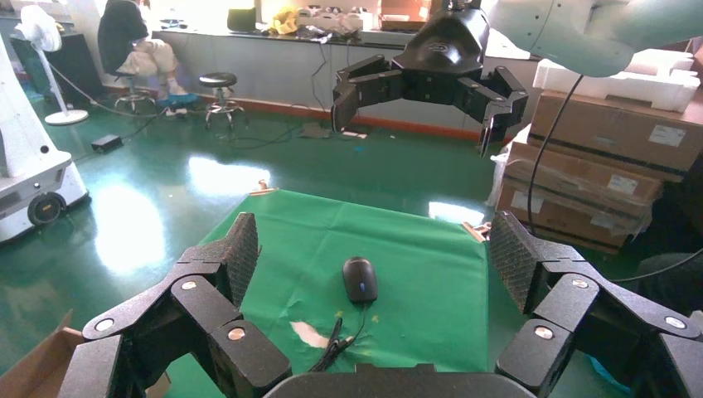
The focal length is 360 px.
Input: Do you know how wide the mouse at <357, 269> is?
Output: roughly 6.0 cm
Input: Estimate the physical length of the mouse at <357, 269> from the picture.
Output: roughly 9.5 cm
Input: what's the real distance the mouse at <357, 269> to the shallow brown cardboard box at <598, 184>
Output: roughly 197.2 cm
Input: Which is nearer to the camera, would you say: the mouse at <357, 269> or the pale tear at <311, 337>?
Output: the pale tear
